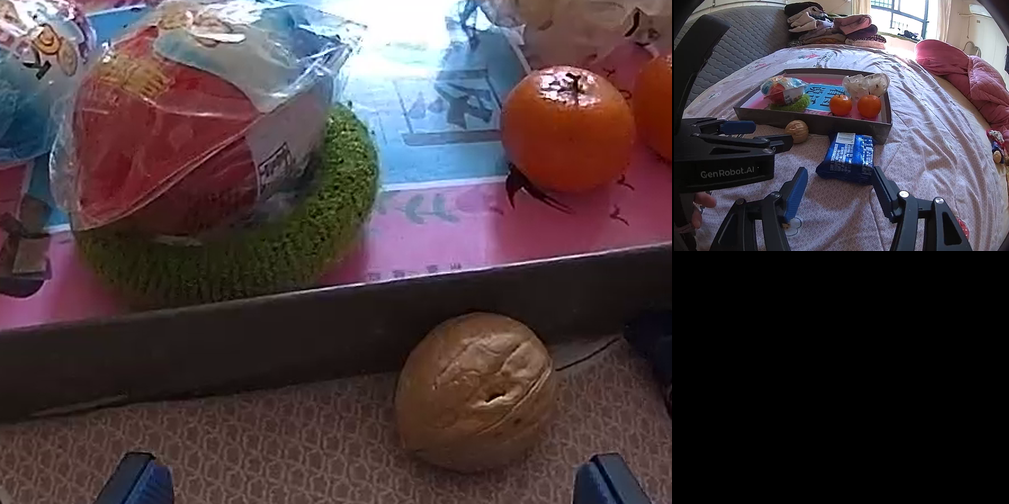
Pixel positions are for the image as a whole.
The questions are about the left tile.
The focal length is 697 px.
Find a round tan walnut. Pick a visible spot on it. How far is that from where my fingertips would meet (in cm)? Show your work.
Where the fingertips would meet: pixel (378, 462), depth ≈ 13.1 cm
Round tan walnut: pixel (476, 392), depth ≈ 13.2 cm
Ahead = object depth − fingertip depth = 13.2 − 13.1 = 0.1 cm
Right of the fingertips ≈ 1.9 cm
Down from the fingertips ≈ -1.3 cm
Straight-line distance = √(ahead² + right² + down²) = √(0.1² + 1.9² + (-1.3)²) = 2.3 cm
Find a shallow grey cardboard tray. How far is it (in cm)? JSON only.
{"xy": [279, 350], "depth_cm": 14.4}
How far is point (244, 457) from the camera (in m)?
0.144
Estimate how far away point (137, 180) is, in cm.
12.3
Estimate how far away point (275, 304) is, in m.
0.132
